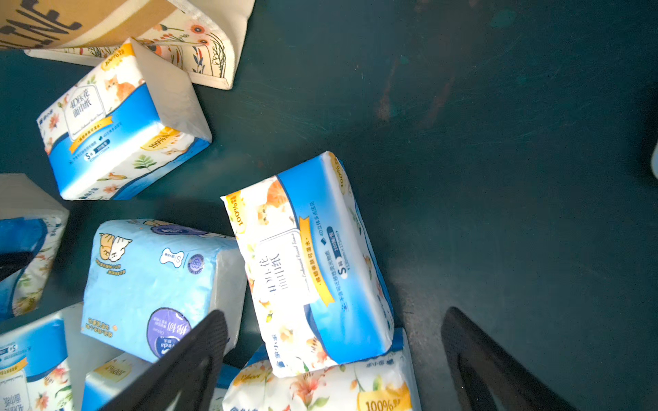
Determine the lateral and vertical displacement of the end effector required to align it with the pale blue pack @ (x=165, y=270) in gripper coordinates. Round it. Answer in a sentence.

It's 5 in to the left and 2 in down in the gripper's frame.

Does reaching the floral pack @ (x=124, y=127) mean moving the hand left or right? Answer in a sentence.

Relative to the end effector, the floral pack @ (x=124, y=127) falls on the left.

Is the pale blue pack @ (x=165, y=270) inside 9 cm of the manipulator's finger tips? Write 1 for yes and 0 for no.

0

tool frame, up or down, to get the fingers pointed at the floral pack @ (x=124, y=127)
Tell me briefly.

Move the gripper up.

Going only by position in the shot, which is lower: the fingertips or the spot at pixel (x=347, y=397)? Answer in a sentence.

The spot at pixel (x=347, y=397) is lower in the shot.

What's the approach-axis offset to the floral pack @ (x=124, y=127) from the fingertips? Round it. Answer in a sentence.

The approach depth from the fingertips to the floral pack @ (x=124, y=127) is about 5 in.

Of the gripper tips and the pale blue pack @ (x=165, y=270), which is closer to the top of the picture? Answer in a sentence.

The pale blue pack @ (x=165, y=270) is nearer the top of the picture than the gripper tips.

